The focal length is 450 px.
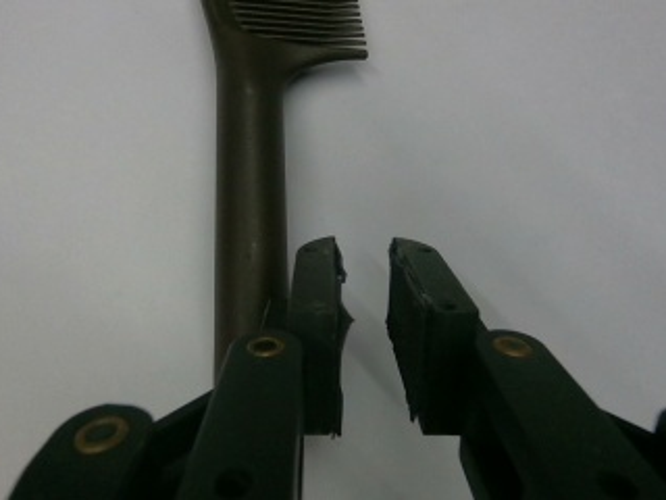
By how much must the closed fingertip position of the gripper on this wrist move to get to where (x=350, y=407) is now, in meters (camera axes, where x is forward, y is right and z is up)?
(0.010, -0.002, -0.036)

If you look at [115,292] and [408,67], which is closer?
[115,292]

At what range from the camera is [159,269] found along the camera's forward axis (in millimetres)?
124

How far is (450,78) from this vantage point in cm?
14.5

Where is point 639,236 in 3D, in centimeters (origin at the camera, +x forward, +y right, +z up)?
(14.2, 9.6, 0.4)

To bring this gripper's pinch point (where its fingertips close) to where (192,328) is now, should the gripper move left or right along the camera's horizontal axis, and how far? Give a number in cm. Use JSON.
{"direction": "left", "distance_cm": 4.5}

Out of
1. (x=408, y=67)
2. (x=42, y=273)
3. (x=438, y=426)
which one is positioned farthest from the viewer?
(x=408, y=67)

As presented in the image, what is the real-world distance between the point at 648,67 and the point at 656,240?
0.060 meters

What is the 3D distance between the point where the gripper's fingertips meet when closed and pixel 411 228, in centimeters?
3.0

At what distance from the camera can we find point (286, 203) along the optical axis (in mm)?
121

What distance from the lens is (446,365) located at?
75 millimetres

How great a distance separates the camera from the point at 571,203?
5.57 inches

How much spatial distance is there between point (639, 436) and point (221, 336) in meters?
0.072

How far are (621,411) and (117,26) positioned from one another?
7.42 inches

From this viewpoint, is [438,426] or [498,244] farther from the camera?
[498,244]

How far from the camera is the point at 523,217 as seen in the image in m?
0.139

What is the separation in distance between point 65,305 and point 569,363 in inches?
5.60

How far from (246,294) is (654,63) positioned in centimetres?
15.7

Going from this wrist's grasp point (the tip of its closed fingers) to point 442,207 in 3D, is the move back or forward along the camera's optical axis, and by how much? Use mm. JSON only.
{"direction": "forward", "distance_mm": 24}

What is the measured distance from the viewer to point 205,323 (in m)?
0.123

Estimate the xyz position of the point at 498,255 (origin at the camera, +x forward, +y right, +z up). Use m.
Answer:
(0.136, 0.049, -0.002)

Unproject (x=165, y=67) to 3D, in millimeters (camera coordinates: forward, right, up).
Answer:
(136, -51, 55)

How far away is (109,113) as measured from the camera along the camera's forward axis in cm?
13.1

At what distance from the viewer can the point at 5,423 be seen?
0.371ft

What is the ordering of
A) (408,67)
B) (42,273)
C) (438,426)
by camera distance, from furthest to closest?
(408,67), (42,273), (438,426)

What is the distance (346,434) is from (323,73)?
0.348ft
